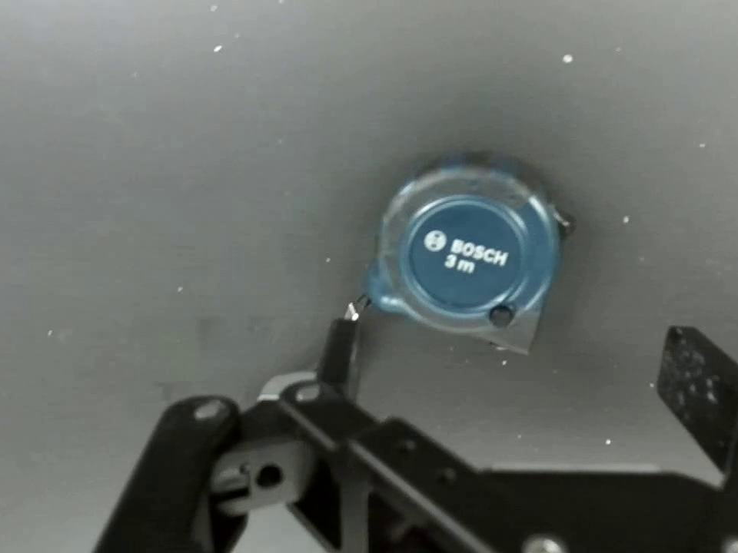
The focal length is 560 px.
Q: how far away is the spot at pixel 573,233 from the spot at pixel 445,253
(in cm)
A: 6 centimetres
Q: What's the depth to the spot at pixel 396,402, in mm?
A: 243 millimetres
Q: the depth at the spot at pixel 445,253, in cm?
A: 18 centimetres
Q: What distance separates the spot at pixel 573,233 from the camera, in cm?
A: 20 centimetres
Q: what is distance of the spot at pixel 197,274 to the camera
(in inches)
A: 9 inches
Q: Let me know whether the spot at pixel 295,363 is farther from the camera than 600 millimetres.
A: no
